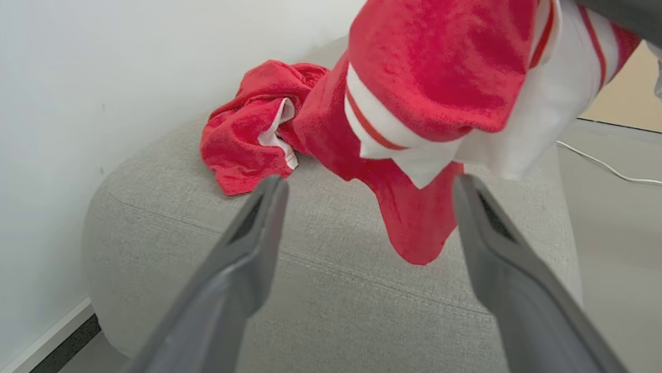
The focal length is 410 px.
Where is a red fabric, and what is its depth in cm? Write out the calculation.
Location: (242, 161)
Opposite edges: (231, 194), (279, 62)
Apparent size = sqrt((279 - 231)**2 + (194 - 62)**2) = 140 px
Actual size ~ 15.7 cm
Depth = focal length * actual size / apparent size = 410 * 15.7 / 140 = 46.0 cm
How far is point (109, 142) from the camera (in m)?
0.596
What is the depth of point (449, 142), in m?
0.164
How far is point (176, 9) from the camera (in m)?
0.658
